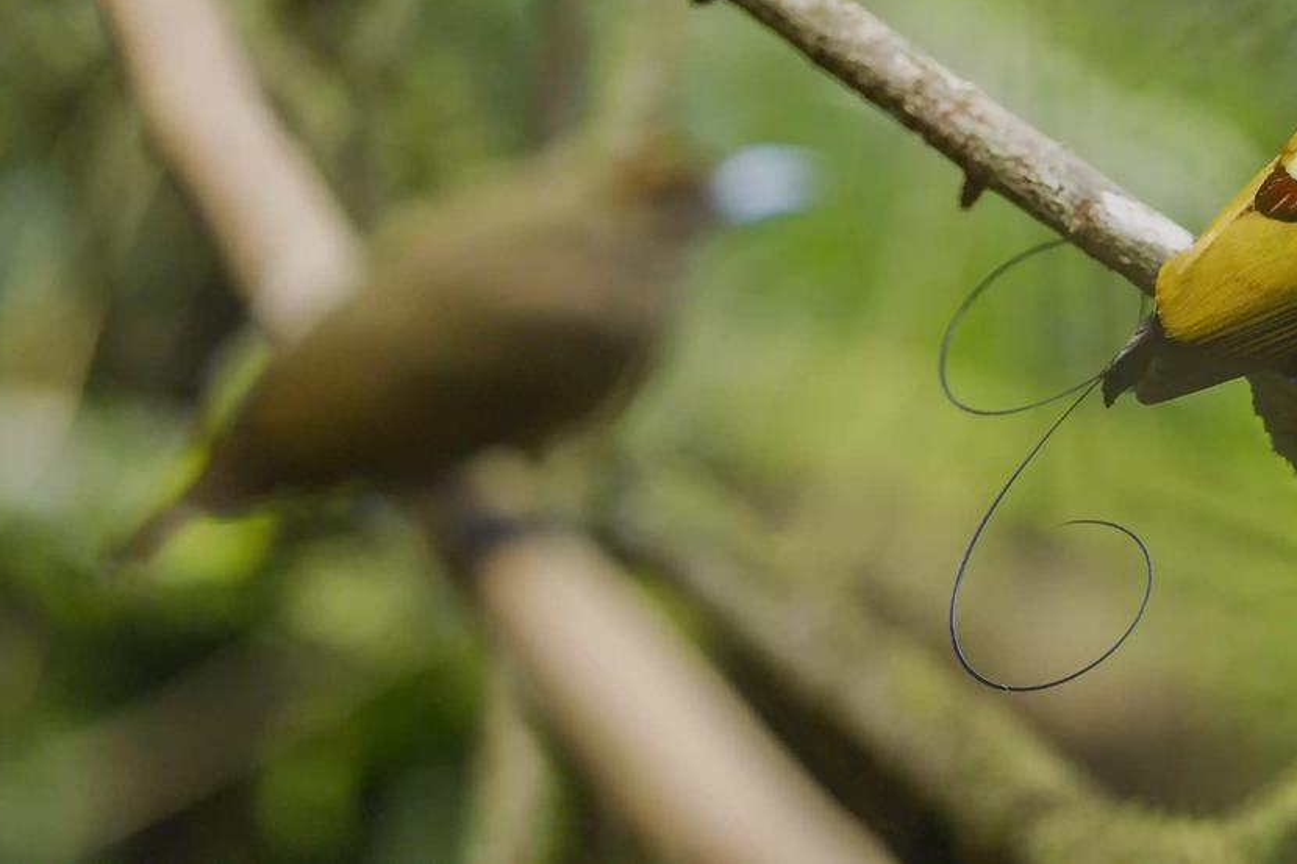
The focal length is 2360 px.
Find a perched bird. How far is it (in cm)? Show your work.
Pixel: (482, 330)
Opposite edges: (122, 555), (785, 149)
Span in the image = sqrt((785 - 122)^2 + (555 - 149)^2) = 777 px
Physical span: about 18.0 cm
Depth = focal length * physical span / span in the image = 2360 * 18.0 / 777 = 54.7 cm
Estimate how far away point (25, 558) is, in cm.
60.8
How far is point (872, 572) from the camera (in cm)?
61.6
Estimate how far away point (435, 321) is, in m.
0.538
